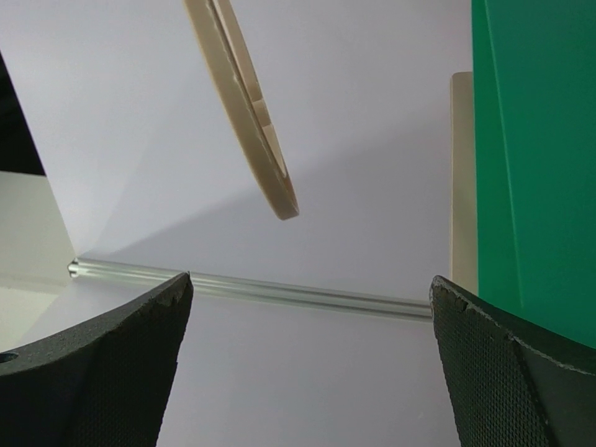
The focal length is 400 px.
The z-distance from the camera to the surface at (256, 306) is 32.7 in.
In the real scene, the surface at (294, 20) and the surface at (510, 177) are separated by 19.4 in, point to point.
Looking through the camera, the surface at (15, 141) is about 89.3 in away.
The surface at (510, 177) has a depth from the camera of 5.6 in.
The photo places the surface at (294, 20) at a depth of 21.7 in.
